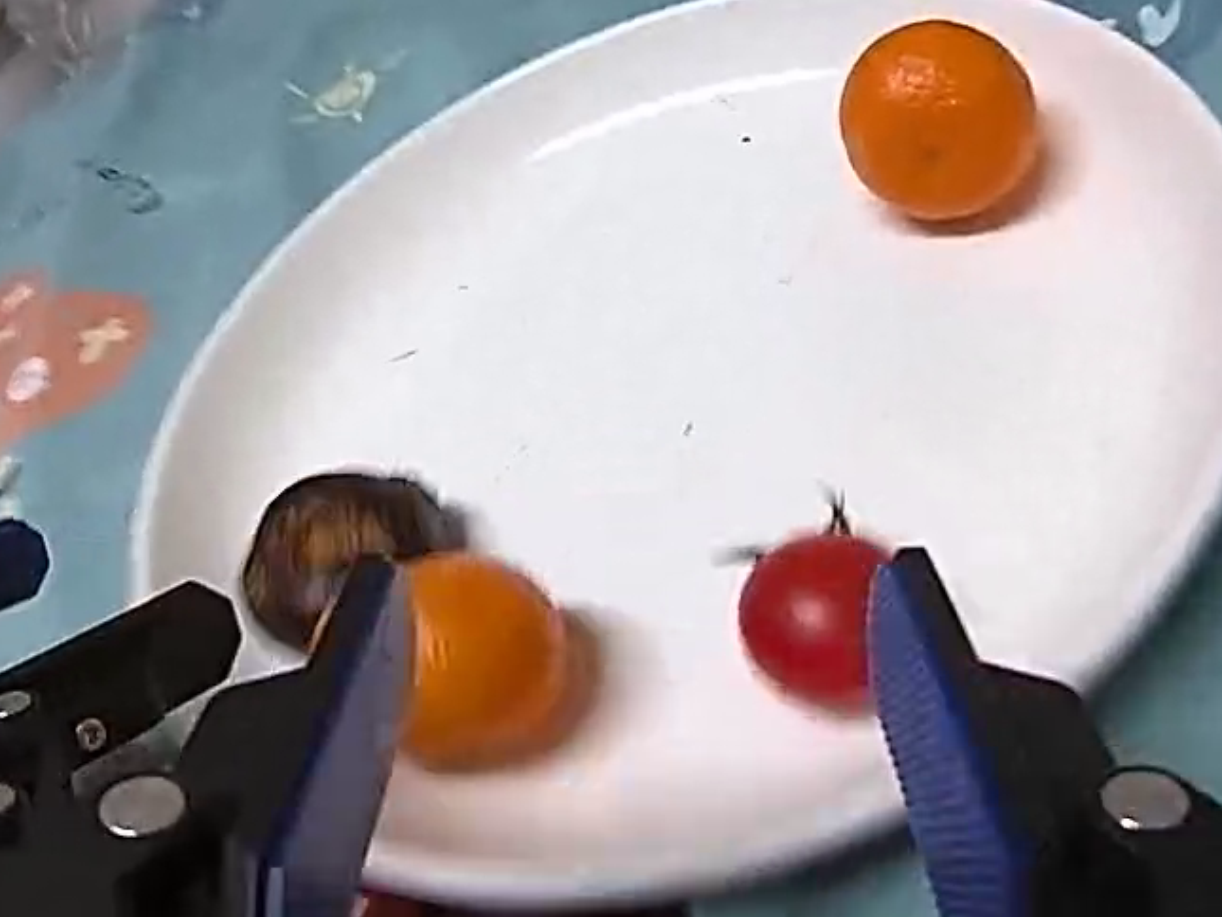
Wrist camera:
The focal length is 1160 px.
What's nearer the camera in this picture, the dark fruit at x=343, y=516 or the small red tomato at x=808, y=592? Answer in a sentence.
It looks like the small red tomato is nearer.

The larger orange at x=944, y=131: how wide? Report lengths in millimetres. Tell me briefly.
About 44 millimeters across.

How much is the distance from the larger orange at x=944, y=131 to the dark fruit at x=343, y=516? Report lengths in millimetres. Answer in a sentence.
It's about 153 millimeters.

